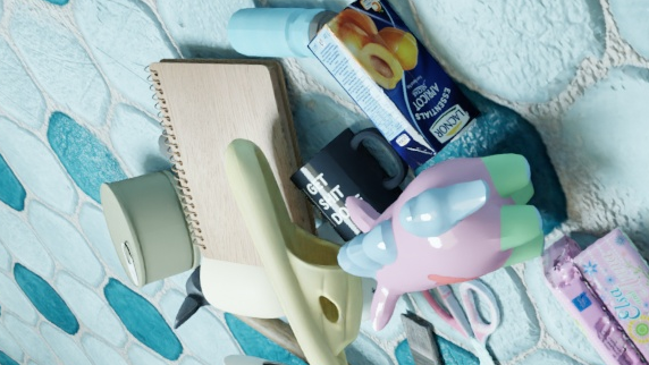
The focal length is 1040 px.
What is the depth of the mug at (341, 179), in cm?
94.0
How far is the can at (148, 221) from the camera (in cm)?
122.9
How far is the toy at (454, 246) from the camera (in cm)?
82.8
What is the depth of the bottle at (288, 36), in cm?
87.5
